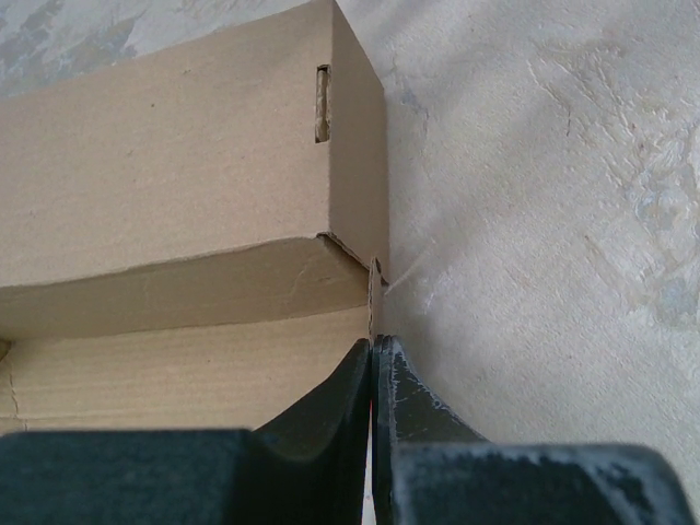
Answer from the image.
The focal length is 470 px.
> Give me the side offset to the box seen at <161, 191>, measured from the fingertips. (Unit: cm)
7.1 centimetres left
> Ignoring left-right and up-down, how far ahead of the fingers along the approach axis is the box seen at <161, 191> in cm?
3.7 centimetres
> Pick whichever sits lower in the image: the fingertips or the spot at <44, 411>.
the spot at <44, 411>
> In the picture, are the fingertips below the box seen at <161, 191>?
yes
